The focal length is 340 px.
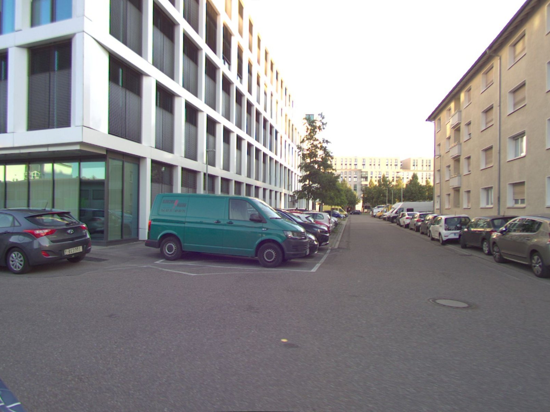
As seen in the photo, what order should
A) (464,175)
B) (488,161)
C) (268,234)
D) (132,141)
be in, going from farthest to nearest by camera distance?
(464,175) → (488,161) → (132,141) → (268,234)

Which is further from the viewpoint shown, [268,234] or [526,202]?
[526,202]

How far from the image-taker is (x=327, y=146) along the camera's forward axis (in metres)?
25.3

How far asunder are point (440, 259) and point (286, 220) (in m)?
6.12

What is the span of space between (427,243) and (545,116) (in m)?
8.17

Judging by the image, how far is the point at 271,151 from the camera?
1487 inches

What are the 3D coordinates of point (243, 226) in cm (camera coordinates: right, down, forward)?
(-87, 54, 925)

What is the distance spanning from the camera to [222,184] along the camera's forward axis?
76.7 feet

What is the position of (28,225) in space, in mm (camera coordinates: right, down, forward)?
(-5610, 441, 7507)

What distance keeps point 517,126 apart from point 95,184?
33774 millimetres

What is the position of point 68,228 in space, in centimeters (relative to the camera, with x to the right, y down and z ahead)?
(-502, 52, 807)

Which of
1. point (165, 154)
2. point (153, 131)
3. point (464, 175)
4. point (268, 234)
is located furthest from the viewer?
point (464, 175)

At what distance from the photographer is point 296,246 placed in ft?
30.0

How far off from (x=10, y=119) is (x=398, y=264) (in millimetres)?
13691

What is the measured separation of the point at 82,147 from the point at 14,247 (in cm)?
449

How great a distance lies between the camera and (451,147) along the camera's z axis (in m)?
32.3

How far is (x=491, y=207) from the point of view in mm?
24152

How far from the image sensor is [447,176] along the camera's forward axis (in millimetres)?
35319

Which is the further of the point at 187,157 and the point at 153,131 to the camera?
the point at 187,157

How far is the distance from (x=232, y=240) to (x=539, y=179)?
17.2 metres

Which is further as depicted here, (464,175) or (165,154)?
(464,175)

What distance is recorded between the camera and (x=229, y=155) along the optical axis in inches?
966

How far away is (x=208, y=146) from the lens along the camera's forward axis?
21.0m
